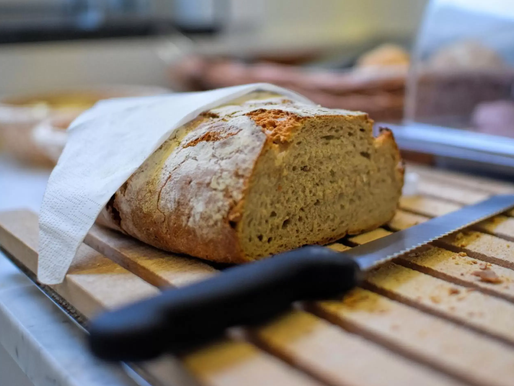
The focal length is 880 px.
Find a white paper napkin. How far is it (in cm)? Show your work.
Position in the image: (113, 162)
Opposite edges: (37, 261), (265, 83)
Size in the image = sqrt((265 - 37)**2 + (261 - 83)**2) = 289 px
Physical size ~ 20.9 cm
Distance = focal length * physical size / size in the image = 880 * 20.9 / 289 = 63.6 cm
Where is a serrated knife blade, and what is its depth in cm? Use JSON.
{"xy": [431, 229], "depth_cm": 62.2}
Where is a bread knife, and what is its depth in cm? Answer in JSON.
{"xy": [263, 288], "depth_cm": 49.4}
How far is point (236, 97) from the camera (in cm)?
66.9
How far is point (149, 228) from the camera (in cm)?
60.9
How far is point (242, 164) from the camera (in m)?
0.569
